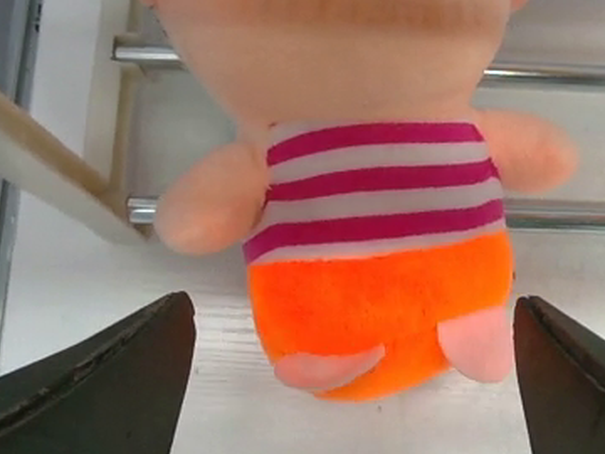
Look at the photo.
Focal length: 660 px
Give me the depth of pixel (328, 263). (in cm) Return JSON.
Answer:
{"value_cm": 16.7}
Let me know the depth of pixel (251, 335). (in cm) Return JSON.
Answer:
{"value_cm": 25.5}
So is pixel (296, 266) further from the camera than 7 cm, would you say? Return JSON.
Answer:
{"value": true}
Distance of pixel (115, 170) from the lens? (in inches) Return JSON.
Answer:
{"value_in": 9.4}
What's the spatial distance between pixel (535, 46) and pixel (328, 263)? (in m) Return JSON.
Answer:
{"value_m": 0.165}
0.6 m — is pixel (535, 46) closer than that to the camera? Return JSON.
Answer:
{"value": true}
